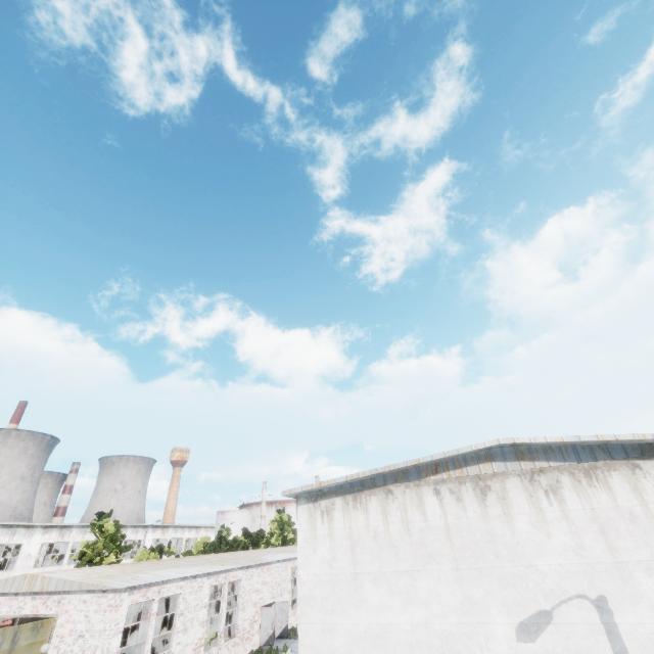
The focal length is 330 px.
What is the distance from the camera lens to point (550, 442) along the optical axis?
36.9 feet

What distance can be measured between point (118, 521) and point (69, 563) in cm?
4220

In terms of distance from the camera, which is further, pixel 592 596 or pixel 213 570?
pixel 213 570

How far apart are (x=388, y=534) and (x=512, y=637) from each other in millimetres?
4215

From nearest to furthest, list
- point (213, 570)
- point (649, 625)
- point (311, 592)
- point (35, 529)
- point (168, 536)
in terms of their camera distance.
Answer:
point (649, 625)
point (311, 592)
point (213, 570)
point (35, 529)
point (168, 536)

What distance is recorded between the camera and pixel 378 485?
1277 cm

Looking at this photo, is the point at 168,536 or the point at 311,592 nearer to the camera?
the point at 311,592

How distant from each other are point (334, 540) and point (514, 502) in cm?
656

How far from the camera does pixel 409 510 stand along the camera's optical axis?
12.0m

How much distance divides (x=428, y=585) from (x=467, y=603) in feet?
3.91

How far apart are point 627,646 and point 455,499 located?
5154mm

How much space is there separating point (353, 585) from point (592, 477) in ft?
29.0

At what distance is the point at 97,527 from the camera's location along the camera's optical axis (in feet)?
102

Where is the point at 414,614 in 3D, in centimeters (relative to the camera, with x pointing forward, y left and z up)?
(1055, -282, -928)

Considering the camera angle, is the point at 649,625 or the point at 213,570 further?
the point at 213,570

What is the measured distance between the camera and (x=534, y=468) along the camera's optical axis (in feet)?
37.3

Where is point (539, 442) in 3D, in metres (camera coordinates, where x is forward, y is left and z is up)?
(11.31, -7.34, -4.01)

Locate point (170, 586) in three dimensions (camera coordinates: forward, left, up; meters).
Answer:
(18.03, 8.65, -14.28)

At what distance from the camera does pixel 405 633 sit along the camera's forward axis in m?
10.4

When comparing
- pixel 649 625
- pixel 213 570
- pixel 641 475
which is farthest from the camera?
pixel 213 570

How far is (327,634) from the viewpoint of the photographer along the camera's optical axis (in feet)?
36.3

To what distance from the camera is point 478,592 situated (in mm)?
10305

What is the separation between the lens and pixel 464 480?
39.0ft
